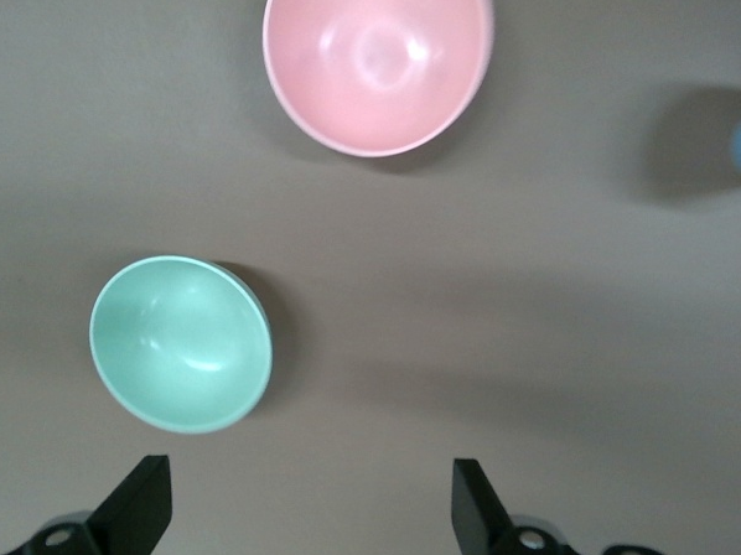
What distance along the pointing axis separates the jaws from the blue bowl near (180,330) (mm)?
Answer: 234 millimeters
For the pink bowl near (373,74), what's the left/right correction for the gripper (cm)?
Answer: 3.1 centimeters to the right
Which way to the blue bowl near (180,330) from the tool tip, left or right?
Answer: left
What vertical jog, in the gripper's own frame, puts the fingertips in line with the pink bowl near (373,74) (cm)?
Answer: 19.1 centimeters up
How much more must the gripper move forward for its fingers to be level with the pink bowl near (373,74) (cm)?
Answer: 19.1 centimeters
